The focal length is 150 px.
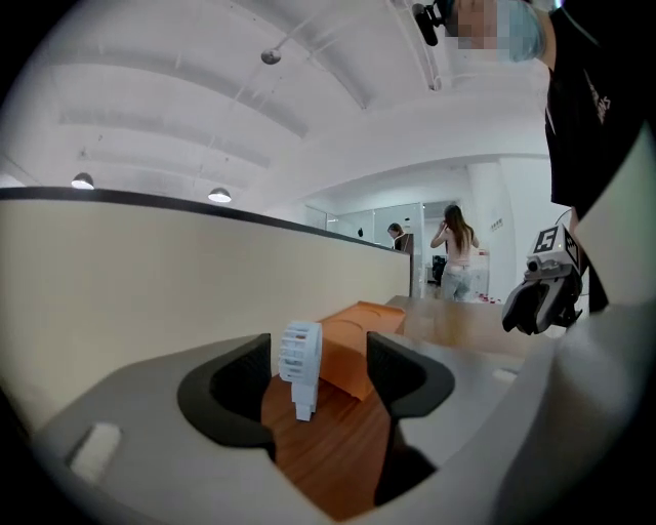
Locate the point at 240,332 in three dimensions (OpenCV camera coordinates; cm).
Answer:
(-11.9, 10.0, 18.6)

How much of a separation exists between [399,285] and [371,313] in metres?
0.66

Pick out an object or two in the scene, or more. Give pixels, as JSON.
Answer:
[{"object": "white vaulted ceiling", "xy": [337, 62]}]

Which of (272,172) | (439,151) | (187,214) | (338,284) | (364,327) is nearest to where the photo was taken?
(187,214)

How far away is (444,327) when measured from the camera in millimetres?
398

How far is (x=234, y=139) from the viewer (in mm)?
2545

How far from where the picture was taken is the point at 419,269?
3.50 m

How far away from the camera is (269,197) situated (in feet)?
12.46

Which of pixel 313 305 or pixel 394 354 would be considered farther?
pixel 313 305

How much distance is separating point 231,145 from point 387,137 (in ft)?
10.61

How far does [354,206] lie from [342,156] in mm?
2035

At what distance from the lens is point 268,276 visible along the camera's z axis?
0.23 metres

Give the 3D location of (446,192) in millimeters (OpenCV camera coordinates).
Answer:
(2824, -1608, 2934)

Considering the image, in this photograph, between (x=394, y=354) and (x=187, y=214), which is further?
(x=187, y=214)

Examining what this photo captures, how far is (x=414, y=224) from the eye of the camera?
3.55 meters

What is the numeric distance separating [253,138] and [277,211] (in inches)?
71.01

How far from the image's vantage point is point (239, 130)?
2.37 metres

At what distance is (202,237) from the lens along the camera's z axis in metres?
0.15
